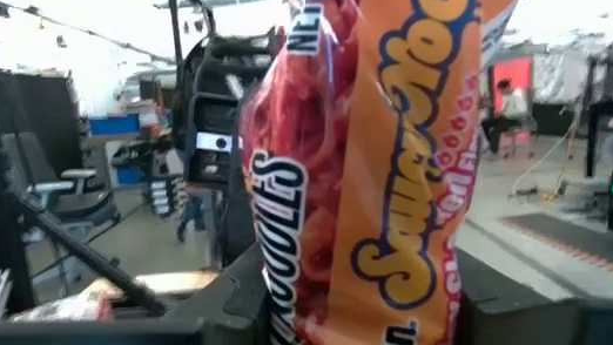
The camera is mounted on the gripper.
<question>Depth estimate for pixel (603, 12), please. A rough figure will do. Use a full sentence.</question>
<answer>The estimated depth of pixel (603, 12) from the camera is 4005 millimeters.</answer>
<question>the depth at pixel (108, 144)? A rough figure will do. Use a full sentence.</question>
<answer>Pixel (108, 144) appears at a camera distance of 3731 millimeters.</answer>
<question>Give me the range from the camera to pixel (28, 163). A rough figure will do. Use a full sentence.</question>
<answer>From the viewpoint of this photo, pixel (28, 163) is 2759 millimeters away.</answer>
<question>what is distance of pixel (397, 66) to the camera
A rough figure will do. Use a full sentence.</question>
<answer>In this image, the depth of pixel (397, 66) is roughly 67 millimeters.</answer>
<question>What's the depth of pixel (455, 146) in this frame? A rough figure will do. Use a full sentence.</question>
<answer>The distance between the lens and pixel (455, 146) is 67 millimeters.</answer>
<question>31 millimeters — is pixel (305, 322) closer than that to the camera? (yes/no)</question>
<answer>No.</answer>
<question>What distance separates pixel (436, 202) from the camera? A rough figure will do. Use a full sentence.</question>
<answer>The z-distance from the camera to pixel (436, 202) is 67 millimeters.</answer>
